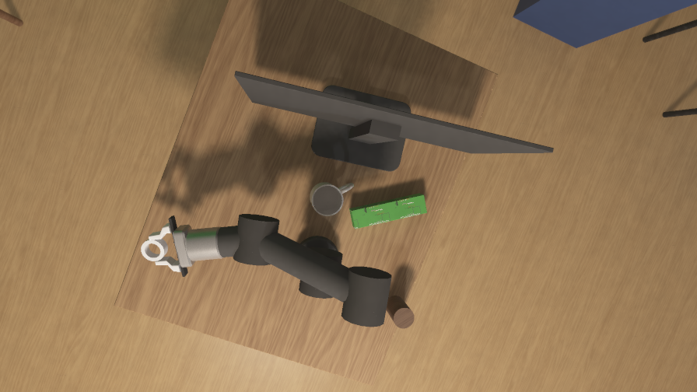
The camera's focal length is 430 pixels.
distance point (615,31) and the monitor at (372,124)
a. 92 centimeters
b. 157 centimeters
b. 157 centimeters
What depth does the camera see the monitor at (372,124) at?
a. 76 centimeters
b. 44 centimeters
a. 76 centimeters
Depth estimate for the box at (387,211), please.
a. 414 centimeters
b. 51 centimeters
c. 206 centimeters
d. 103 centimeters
d. 103 centimeters
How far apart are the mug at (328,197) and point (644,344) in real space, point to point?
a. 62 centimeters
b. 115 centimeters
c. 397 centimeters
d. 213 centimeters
d. 213 centimeters
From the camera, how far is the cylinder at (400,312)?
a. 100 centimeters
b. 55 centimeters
a. 100 centimeters
